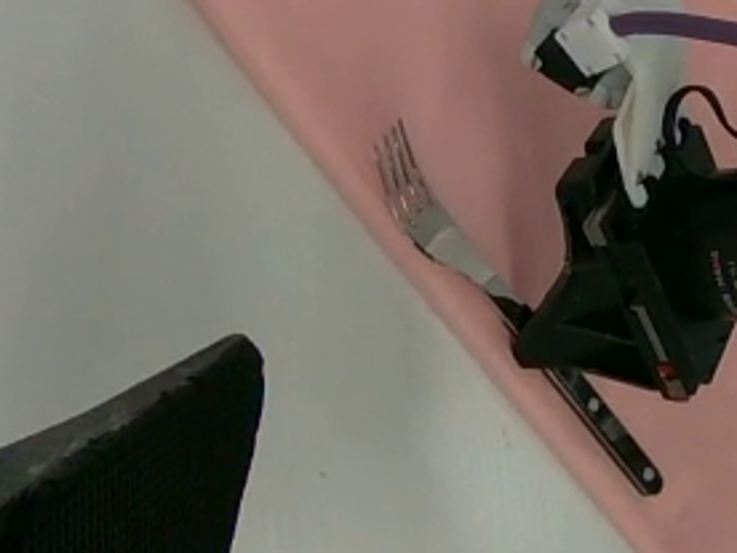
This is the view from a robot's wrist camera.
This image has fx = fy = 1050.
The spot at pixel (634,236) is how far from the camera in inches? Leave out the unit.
14.0

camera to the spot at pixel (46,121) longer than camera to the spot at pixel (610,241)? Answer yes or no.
Yes

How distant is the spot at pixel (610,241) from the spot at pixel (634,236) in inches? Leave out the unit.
0.3

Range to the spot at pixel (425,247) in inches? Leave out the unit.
18.3

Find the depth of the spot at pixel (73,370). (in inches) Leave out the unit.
16.0

